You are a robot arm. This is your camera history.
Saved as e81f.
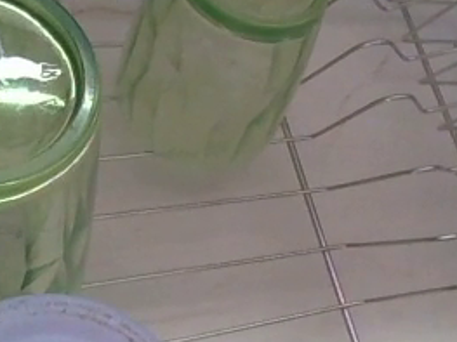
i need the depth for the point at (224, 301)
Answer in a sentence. The range from the camera to the point at (224, 301) is 32.5cm.
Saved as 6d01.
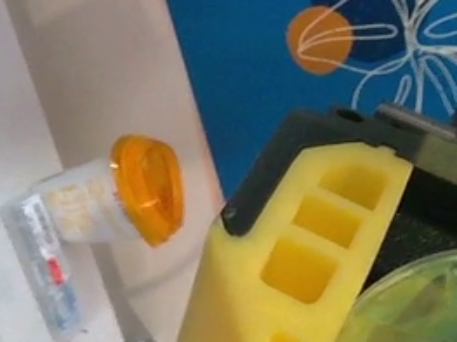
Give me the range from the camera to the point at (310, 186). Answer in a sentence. In this image, the depth of the point at (310, 186) is roughly 12.3cm.
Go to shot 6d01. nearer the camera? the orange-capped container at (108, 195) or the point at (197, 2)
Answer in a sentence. Between the orange-capped container at (108, 195) and the point at (197, 2), the one more in the foreground is the orange-capped container at (108, 195).
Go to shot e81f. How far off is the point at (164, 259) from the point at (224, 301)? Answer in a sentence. Measured in 3D, the distance from the point at (224, 301) to the point at (164, 259) is 3.5cm.
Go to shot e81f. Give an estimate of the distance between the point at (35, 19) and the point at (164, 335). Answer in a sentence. A straight line from the point at (35, 19) to the point at (164, 335) would be 17.7cm long.
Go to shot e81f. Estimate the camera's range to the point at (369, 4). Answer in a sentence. The point at (369, 4) has a depth from the camera of 45.8cm.
